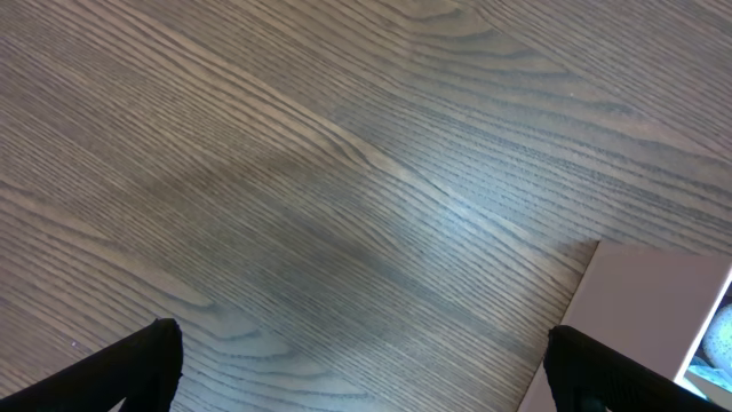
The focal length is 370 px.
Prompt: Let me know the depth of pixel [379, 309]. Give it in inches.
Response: 10.9 inches

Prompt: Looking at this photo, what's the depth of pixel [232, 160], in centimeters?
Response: 27.9 centimeters

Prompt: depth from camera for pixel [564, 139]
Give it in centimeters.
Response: 27.6 centimeters

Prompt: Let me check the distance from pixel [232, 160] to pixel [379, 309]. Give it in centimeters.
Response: 15.6 centimeters

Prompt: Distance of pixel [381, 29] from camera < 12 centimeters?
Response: no

